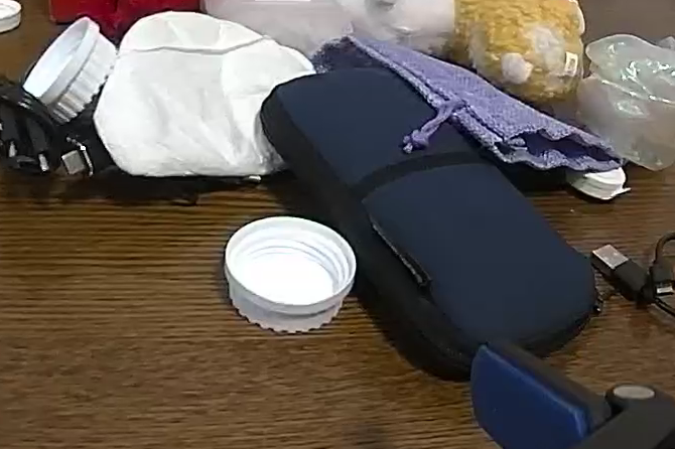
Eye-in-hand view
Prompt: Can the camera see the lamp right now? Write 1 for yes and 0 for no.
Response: 0

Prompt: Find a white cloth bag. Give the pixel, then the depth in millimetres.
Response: (199, 107), 283 mm

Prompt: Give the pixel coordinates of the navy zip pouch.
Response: (431, 228)

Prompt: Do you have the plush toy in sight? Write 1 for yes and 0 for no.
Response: 1

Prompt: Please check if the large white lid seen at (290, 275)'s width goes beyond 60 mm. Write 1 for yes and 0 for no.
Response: 0

